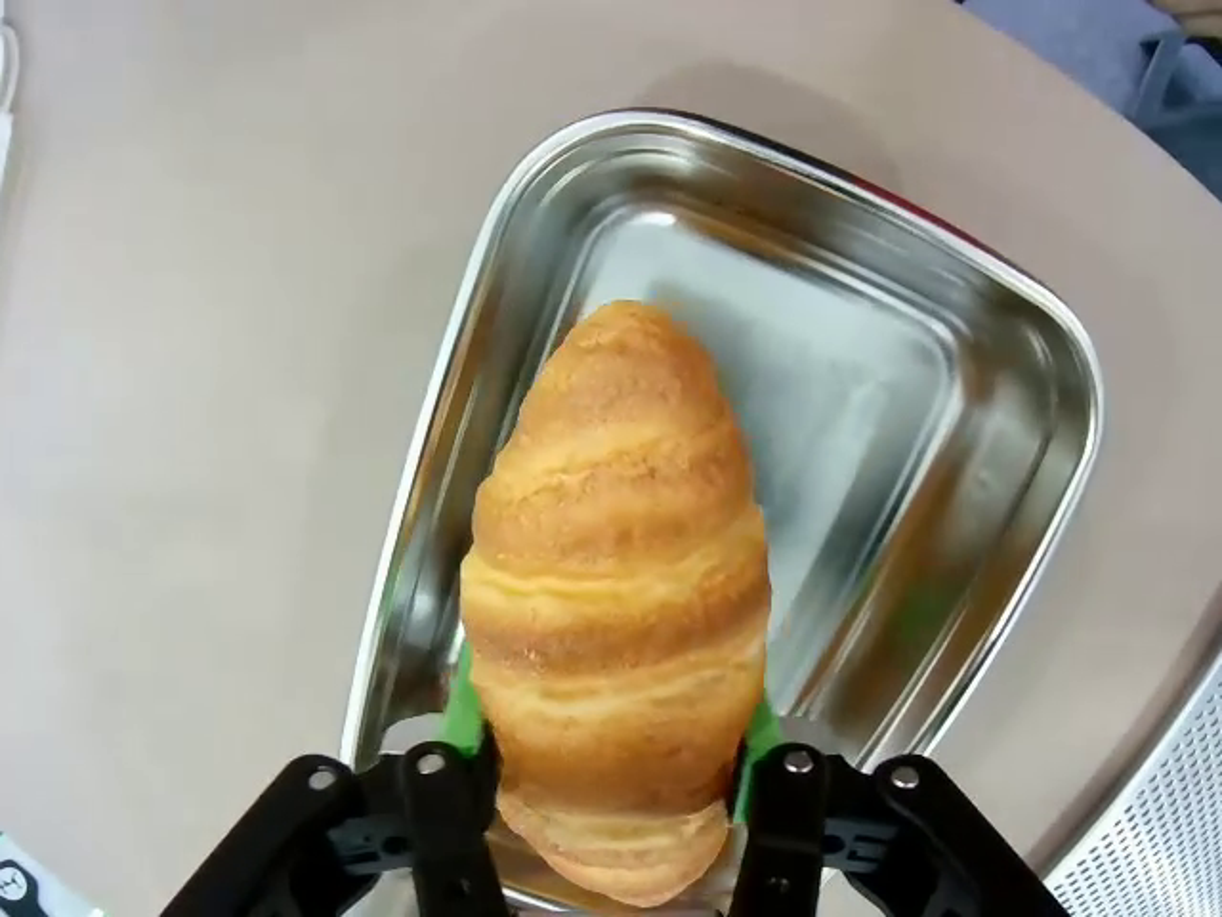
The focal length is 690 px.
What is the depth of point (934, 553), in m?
0.162
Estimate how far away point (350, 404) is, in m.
0.187
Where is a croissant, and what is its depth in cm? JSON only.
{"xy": [615, 602], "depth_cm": 10.2}
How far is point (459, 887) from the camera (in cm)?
7.4
